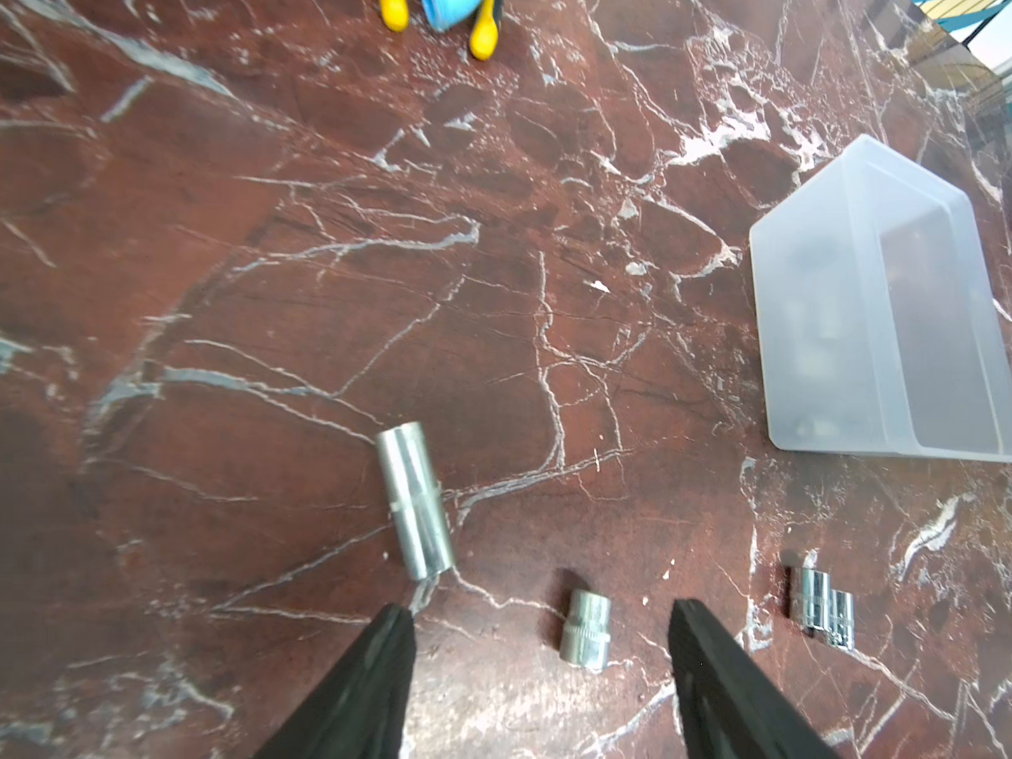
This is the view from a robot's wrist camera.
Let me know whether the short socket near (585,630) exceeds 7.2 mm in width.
Yes

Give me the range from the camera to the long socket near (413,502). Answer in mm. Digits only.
142

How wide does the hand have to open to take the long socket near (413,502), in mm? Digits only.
17

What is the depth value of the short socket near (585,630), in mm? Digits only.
159

